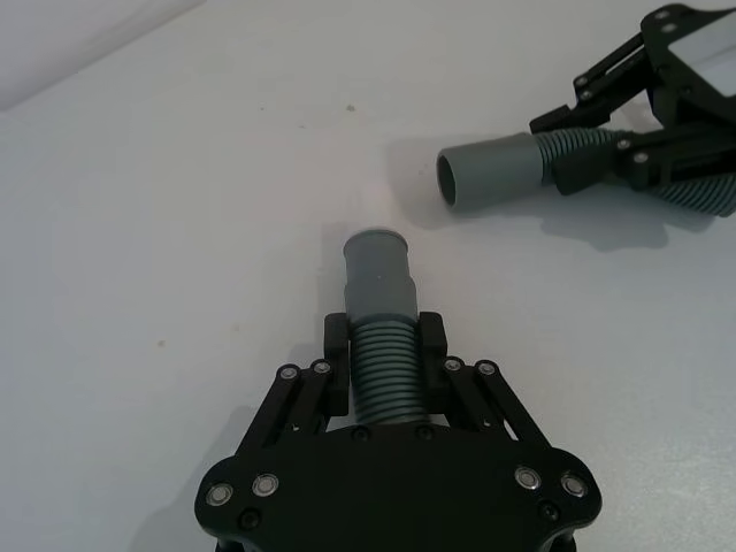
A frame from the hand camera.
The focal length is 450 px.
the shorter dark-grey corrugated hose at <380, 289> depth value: 15.3 cm
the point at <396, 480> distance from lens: 9.4 cm
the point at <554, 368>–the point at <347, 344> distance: 7.1 cm
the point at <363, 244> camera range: 16.5 cm
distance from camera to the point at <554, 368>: 15.2 cm
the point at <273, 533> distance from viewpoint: 8.2 cm
